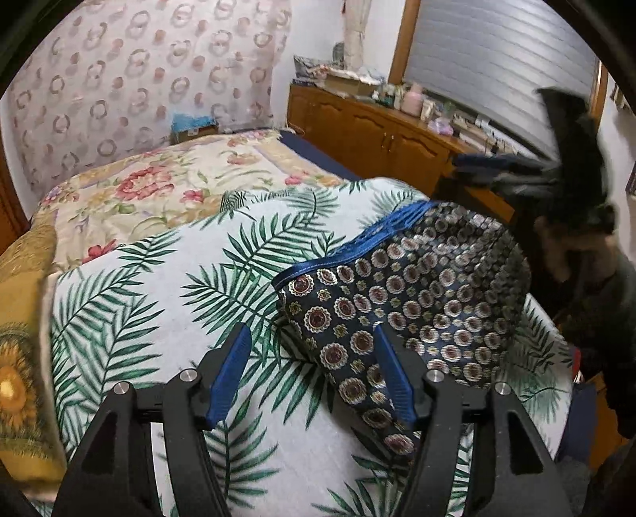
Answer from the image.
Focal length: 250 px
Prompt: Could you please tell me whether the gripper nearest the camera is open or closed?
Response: Open

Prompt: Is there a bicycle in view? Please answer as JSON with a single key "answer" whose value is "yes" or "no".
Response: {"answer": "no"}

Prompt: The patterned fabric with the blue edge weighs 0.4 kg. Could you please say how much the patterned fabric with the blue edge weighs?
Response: 0.4 kg

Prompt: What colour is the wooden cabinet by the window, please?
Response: Brown

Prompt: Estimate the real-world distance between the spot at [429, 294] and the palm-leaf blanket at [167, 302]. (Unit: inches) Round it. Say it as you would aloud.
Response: nine inches

